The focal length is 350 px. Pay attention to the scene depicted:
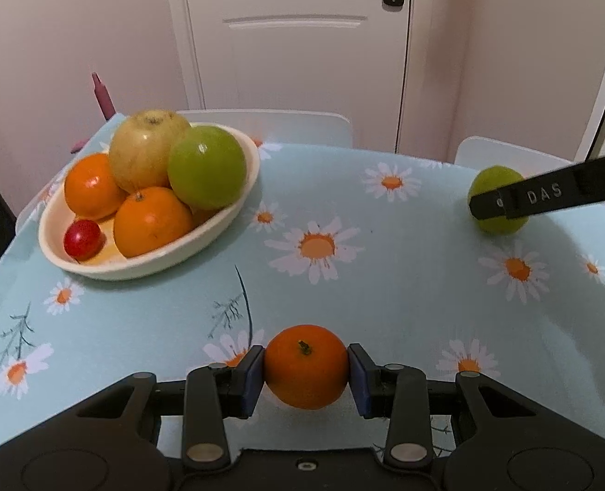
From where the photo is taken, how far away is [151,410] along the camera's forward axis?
0.078m

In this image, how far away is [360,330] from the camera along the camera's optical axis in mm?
195

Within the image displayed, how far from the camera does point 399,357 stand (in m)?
0.181

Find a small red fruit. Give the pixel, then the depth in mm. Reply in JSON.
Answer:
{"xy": [82, 238], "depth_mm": 223}

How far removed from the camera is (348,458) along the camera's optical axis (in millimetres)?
57

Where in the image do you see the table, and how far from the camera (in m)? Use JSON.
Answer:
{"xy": [358, 288], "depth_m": 0.217}

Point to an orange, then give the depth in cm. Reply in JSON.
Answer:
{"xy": [306, 366], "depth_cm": 12.2}

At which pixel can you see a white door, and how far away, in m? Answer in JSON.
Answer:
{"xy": [303, 38], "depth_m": 1.011}

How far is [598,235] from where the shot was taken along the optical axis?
0.247 m

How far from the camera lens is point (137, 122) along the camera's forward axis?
22.3 centimetres

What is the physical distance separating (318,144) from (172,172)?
0.566 ft

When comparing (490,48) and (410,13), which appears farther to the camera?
(410,13)

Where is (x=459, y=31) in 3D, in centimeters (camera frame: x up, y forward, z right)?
(69.1, 85.4, 48.7)

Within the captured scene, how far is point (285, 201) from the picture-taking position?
0.922 ft

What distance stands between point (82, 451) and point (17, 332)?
0.232 m

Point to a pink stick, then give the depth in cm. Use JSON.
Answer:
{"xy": [101, 94], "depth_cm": 43.4}

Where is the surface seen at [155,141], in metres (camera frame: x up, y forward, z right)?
(0.075, 0.219, -0.103)

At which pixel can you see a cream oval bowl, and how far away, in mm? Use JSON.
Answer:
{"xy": [215, 232], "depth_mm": 226}

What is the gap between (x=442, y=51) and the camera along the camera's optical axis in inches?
36.32

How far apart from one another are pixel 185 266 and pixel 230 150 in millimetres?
89

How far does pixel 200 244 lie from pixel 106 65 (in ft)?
3.022

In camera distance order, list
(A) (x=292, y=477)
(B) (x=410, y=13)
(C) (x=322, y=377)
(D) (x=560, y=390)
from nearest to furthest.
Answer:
1. (A) (x=292, y=477)
2. (C) (x=322, y=377)
3. (D) (x=560, y=390)
4. (B) (x=410, y=13)

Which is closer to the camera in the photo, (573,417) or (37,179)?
(573,417)
